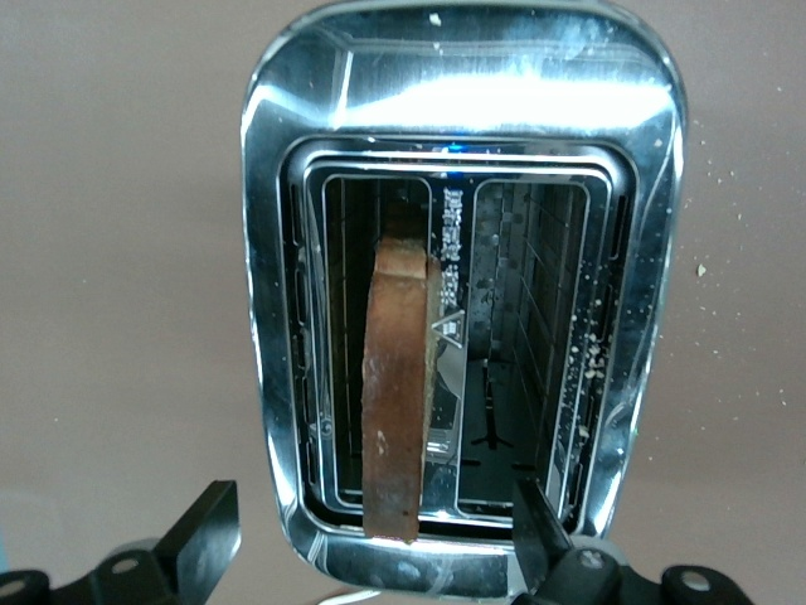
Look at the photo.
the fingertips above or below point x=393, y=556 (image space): above
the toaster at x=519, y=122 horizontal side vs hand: right
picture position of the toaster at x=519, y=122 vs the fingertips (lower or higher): higher
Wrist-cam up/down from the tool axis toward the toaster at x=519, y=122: up
